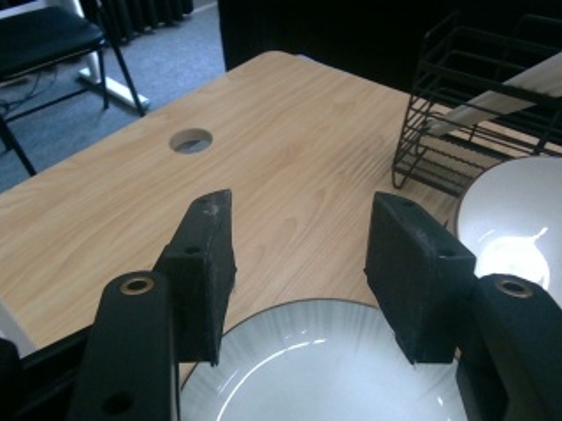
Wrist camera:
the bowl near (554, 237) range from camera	0.245 m.
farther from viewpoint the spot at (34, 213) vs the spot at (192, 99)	The spot at (192, 99).
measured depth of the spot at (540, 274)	0.245 m.
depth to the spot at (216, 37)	2.123 m.
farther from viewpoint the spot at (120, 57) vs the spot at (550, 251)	The spot at (120, 57).
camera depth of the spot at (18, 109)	1.612 m.
